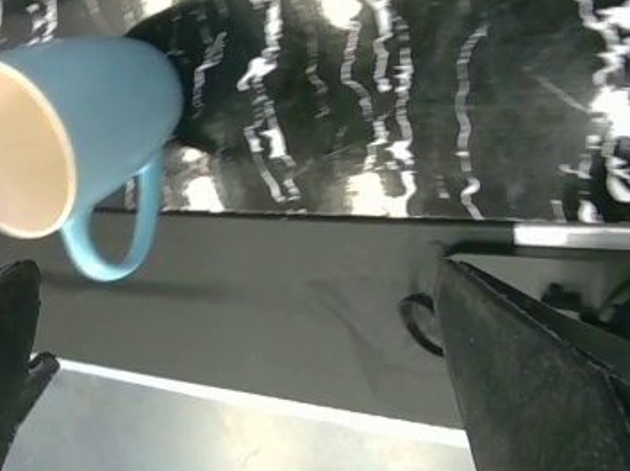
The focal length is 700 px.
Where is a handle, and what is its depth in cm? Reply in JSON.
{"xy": [86, 257], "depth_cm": 32.0}
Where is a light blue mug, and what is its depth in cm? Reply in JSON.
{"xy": [27, 147], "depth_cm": 34.5}
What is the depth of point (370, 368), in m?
0.381
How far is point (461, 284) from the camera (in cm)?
13.5
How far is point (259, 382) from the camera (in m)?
0.426
